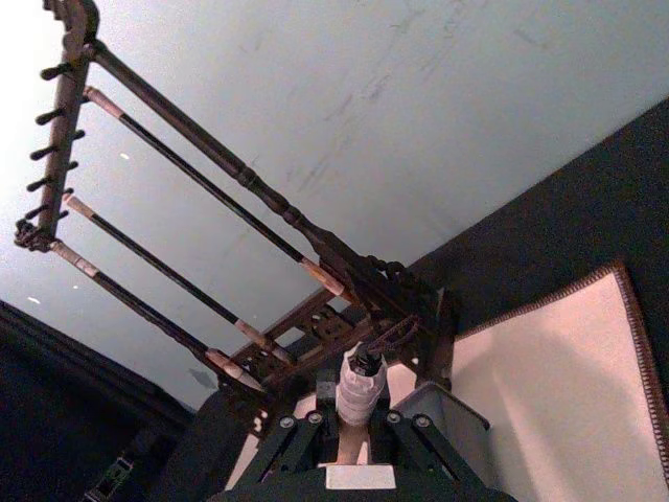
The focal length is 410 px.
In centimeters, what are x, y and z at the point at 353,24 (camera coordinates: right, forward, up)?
(1.8, 34.7, 19.3)

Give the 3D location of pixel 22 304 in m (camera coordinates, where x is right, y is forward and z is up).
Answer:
(-0.747, 0.984, -0.129)

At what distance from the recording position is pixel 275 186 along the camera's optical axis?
0.493m

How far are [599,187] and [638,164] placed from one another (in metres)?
0.027

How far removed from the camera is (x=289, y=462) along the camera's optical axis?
4.63 inches

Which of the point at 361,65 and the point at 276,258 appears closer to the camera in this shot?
the point at 361,65

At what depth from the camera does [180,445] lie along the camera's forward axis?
908 mm

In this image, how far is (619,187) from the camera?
0.935 ft

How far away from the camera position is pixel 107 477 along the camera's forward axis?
16.40 inches

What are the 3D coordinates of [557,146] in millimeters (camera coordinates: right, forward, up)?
(198, 359, 92)

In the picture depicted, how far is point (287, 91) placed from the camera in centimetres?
40.7

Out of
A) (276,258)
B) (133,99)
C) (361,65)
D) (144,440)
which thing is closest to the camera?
(361,65)

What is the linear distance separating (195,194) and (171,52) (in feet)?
0.592

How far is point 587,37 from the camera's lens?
0.302 meters

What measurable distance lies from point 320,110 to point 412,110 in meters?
0.091

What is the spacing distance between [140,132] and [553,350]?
0.962 ft

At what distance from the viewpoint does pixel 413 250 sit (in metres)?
0.490

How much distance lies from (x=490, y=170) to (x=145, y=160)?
1.379 feet

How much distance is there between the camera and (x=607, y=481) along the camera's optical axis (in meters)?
0.174

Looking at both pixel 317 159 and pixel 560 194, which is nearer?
pixel 560 194

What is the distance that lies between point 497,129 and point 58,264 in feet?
2.673

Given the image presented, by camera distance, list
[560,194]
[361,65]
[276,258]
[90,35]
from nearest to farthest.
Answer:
[90,35]
[560,194]
[361,65]
[276,258]

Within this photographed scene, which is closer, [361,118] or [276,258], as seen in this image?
[361,118]
